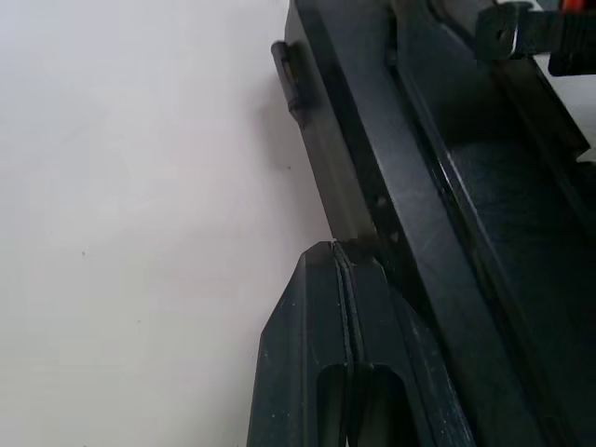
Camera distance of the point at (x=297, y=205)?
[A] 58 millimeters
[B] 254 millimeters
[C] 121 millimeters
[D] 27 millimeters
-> C
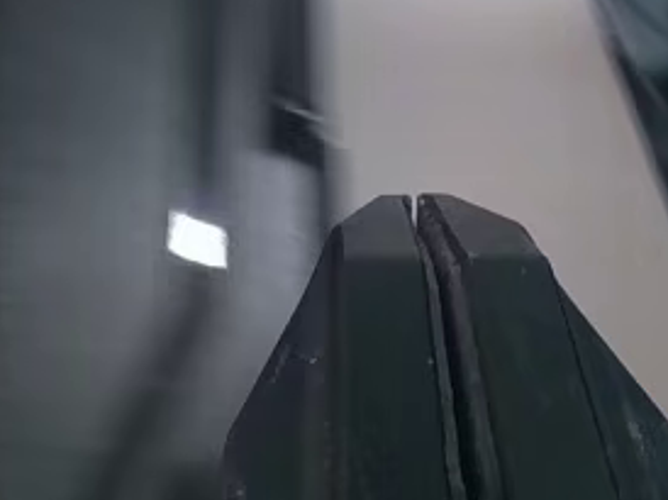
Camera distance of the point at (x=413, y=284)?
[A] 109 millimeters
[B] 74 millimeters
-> B
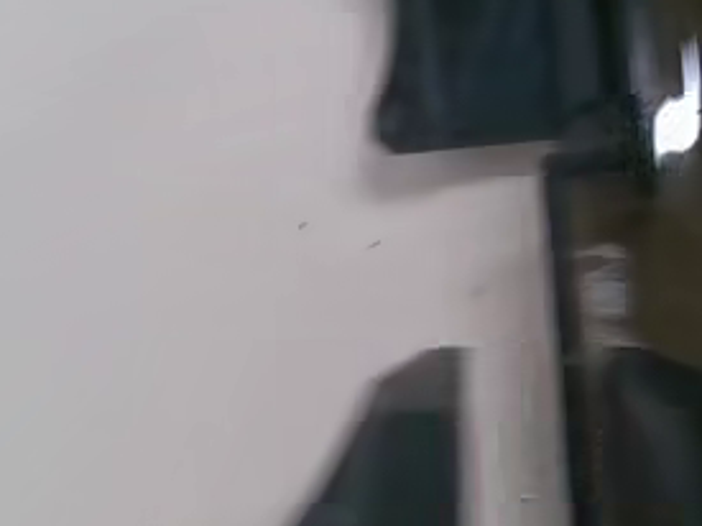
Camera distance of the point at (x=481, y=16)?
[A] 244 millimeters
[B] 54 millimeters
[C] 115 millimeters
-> C
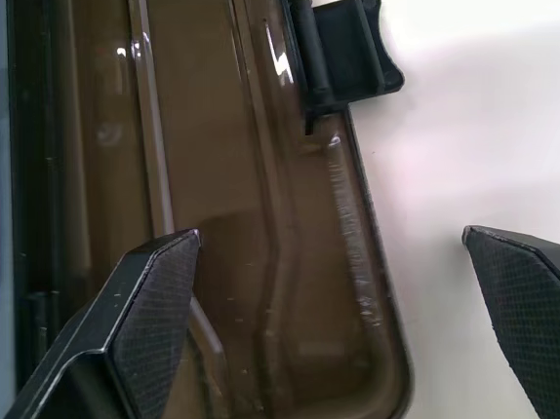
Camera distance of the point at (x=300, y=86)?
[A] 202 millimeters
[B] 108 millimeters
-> B
